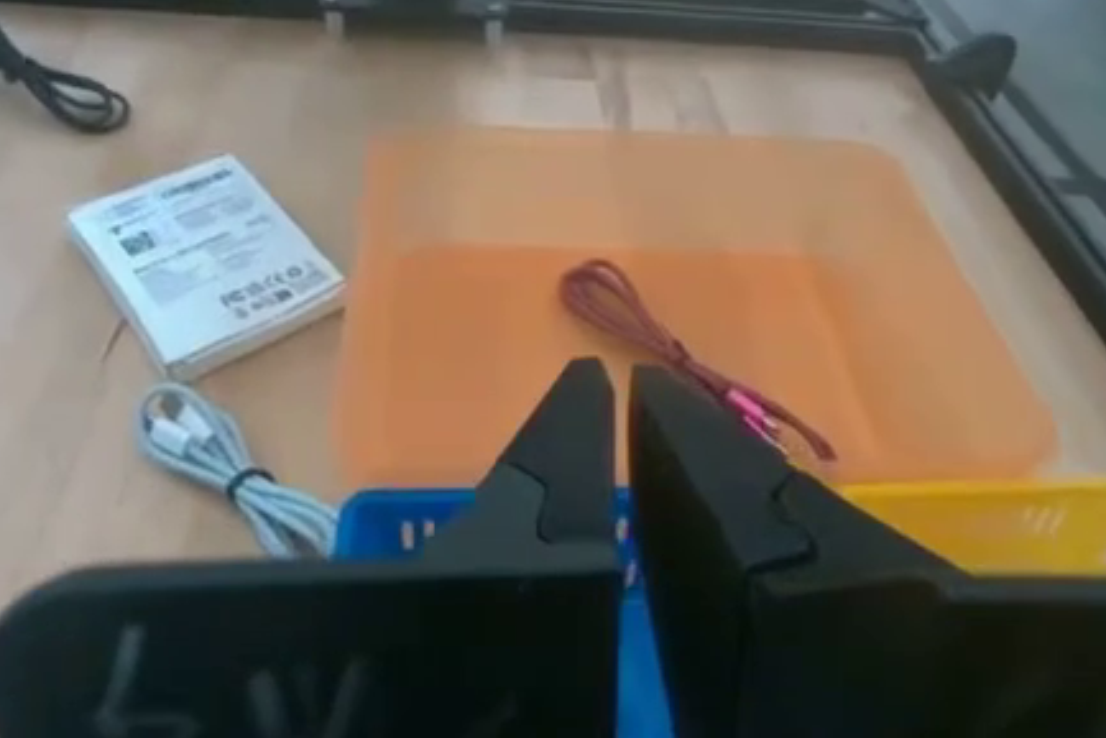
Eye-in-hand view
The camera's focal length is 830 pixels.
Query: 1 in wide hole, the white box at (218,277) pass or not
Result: no
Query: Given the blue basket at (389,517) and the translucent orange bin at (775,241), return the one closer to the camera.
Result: blue basket
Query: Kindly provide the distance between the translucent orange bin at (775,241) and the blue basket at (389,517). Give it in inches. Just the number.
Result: 10.6
